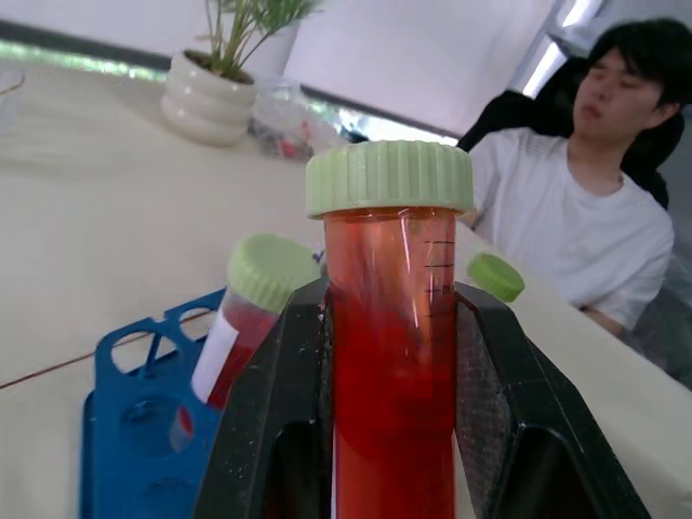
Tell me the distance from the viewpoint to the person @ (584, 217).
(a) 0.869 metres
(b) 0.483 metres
a
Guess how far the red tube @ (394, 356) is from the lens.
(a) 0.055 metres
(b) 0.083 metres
b
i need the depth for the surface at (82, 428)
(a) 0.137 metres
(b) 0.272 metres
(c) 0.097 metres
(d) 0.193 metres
d
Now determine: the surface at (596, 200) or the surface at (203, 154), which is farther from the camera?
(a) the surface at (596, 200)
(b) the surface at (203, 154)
a
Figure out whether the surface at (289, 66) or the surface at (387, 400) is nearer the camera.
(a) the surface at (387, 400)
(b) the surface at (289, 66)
a
